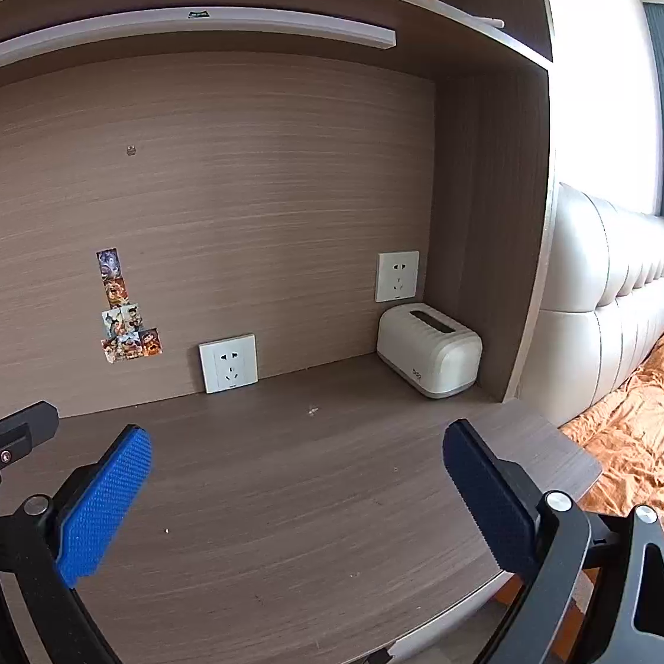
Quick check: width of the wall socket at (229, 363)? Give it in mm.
~87 millimeters
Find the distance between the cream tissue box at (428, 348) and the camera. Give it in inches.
~19.8 inches
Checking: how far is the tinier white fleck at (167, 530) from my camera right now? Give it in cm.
~32.2 centimeters
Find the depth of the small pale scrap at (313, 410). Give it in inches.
~20.1 inches
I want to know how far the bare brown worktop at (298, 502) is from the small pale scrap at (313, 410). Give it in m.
~0.164 meters
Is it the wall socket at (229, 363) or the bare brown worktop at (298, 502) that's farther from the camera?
the wall socket
